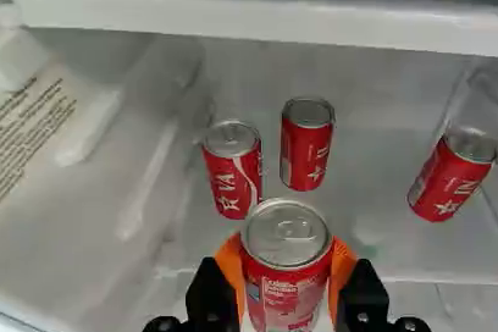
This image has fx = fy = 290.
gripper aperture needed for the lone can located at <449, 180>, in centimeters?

5.7 cm

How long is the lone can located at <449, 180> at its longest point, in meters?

0.109 m

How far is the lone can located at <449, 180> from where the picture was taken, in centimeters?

29.1 cm

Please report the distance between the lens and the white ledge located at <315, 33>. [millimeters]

122 mm

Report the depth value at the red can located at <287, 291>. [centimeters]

16.5 cm

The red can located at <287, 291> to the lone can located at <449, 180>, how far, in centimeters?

21.7 cm

